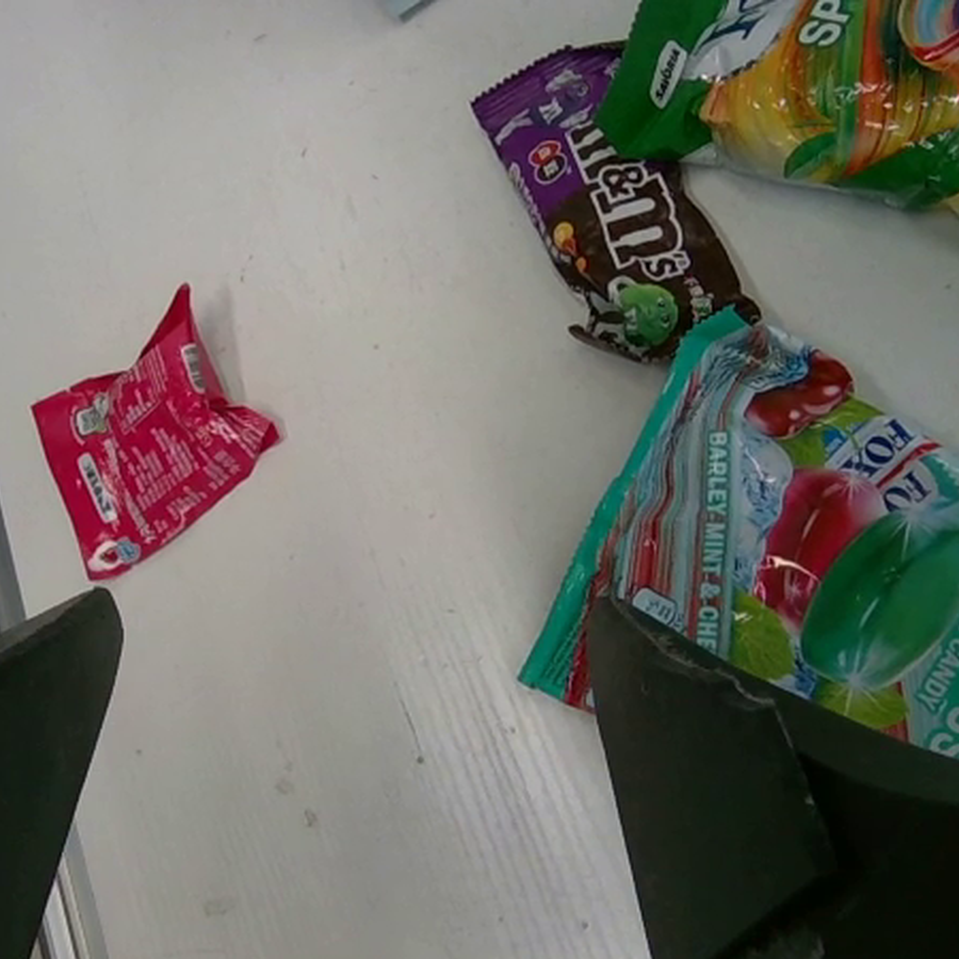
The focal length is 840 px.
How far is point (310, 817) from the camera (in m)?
0.302
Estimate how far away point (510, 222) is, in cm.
30.5
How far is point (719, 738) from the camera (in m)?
0.094
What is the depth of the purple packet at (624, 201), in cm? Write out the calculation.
True size: about 4.8 cm
Endpoints: (546, 242), (681, 172)
Size in the image = sqrt((681 - 546)^2 + (242 - 172)^2) = 152 px
Depth = focal length * true size / size in the image = 840 * 4.8 / 152 = 26.5 cm
